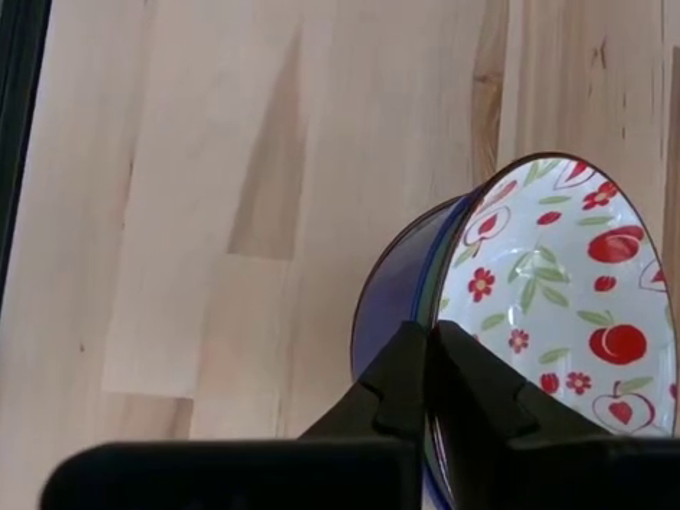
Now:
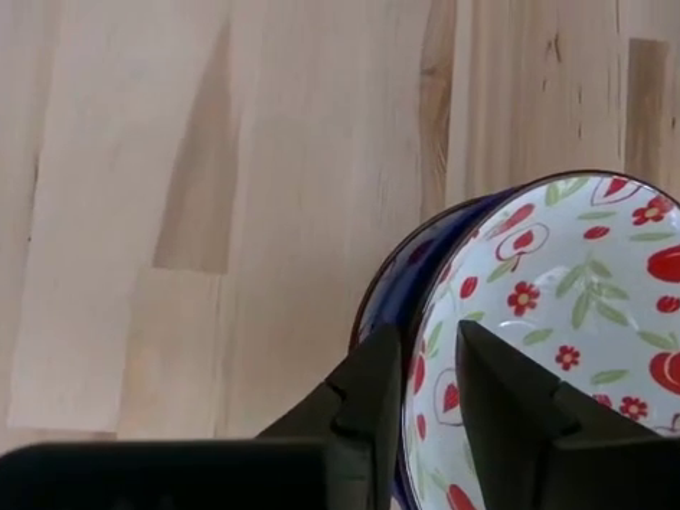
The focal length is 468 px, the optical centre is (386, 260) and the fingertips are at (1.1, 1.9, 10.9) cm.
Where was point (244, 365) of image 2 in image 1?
[306, 344]
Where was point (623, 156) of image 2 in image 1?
[665, 157]
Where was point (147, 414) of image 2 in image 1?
[221, 385]
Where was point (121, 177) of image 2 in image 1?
[202, 173]
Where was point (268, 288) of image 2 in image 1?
[329, 275]
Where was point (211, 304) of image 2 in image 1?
[277, 287]
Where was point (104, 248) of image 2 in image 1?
[186, 235]
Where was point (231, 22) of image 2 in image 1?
[301, 34]
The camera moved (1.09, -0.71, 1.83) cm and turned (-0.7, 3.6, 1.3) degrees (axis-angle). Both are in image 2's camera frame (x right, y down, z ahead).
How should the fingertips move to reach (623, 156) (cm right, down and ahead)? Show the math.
Same point in image 1: (665, 157)
Lens distortion: small
Without the rotation = (665, 157) rotated by (0.7, -3.6, -1.3) degrees = (625, 149)
Shift in y = 149 - 156 = -7 px, too small to triangulate
Depth ≈ 22.7 cm
Right of the camera = (x - centre x) * depth / focal length = (623 - 386) * 22.7 / 468 = 11.5 cm
Down from the camera = (y - centre y) * depth / focal length = (156 - 260) * 22.7 / 468 = -5.0 cm
From the fingertips = (right, down, depth) - fingertips = (11.5, -5.0, 22.7) - (1.1, 1.9, 10.9) = (10.4, -6.9, 11.8) cm
Between the fingers? no
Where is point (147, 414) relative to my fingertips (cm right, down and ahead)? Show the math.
Same point in image 1: (221, 385)
Lens distortion: small
Without the rotation = (221, 385) rotated by (0.7, -3.6, -1.3) degrees = (191, 386)
Shift in x = 191 - 147 = 44 px
Pixels from centre = 191 - 386 = -195 px
Depth = (focal length * move right - pixels from centre * move ahead) / shift = (468 * 1.09 - (-195) * 1.83) / 44 = (510.12 - (-356.85)) / 44 = 866.97 / 44 = 19.7 cm
Right of the camera = (x - centre x) * depth / focal length = (147 - 386) * 19.7 / 468 = -10.1 cm
Down from the camera = (y - centre y) * depth / focal length = (414 - 260) * 19.7 / 468 = 6.5 cm
From the fingertips = (right, down, depth) - fingertips = (-10.1, 6.5, 19.7) - (1.1, 1.9, 10.9) = (-11.2, 4.6, 8.8) cm
Between the fingers? no
